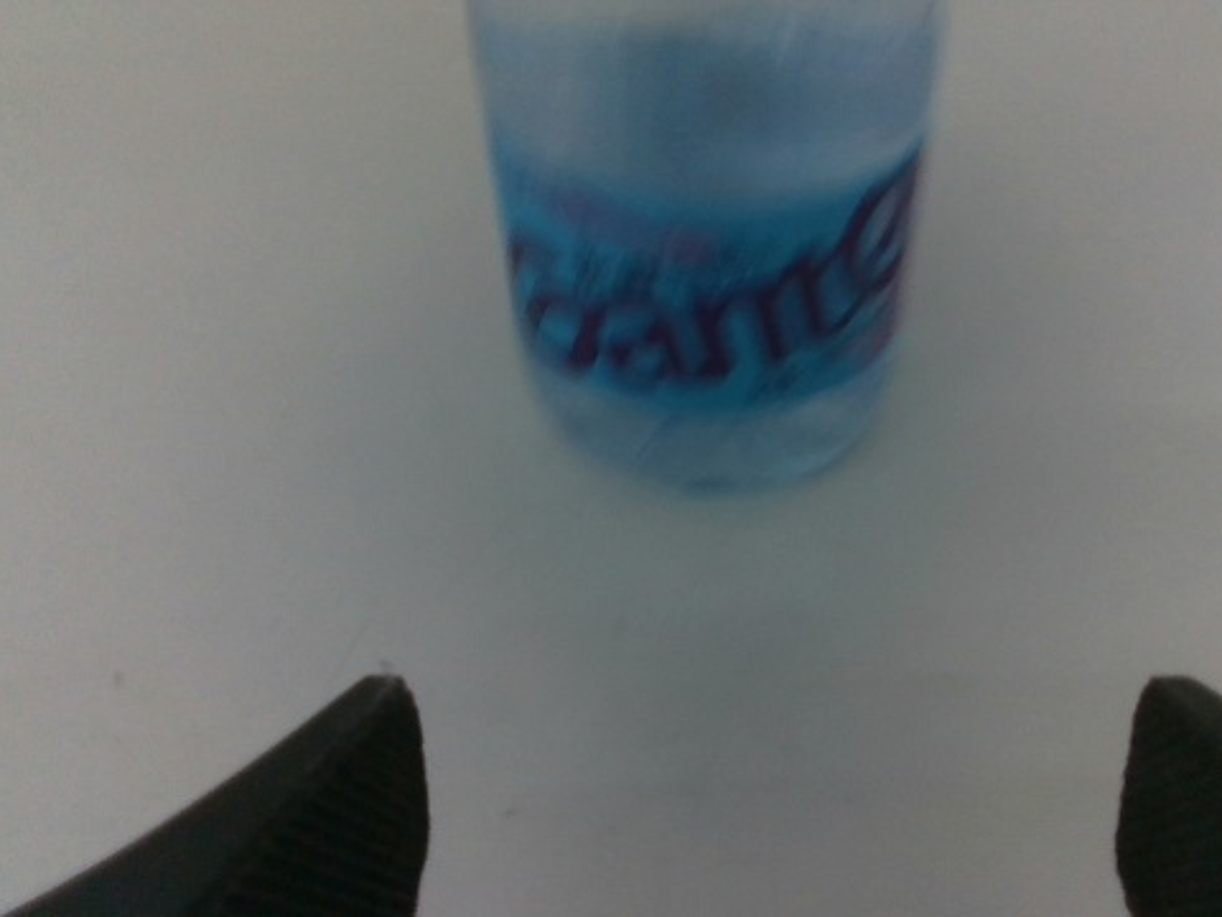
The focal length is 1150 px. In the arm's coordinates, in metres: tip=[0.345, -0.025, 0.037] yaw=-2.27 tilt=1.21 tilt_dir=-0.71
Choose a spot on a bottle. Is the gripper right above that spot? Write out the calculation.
Bottle: at (668, 278)
Where the gripper would land: below the picture
Gap right in the picture ≈ -0.012 m
Gap up in the picture ≈ 0.066 m
Picture right, in the arm's axes = (cos(yaw), sin(yaw)) = (cos(-2.27), sin(-2.27)) = (-0.644, -0.765)
Picture up, in the arm's axes = (-sin(yaw), cos(yaw)) = (0.765, -0.644)
Move = gap right · picture right + gap up · picture up = -0.012 · (-0.644, -0.765) + 0.066 · (0.765, -0.644) = (0.058, -0.033) m
New position = tip + move = (0.345, -0.025) + (0.058, -0.033) = (0.403, -0.058) m
Length of the move = √(0.058² + (-0.033)²) = 0.067 m
Lined up (within 0.02 m)? 0.067 ≥ 0.02, so no
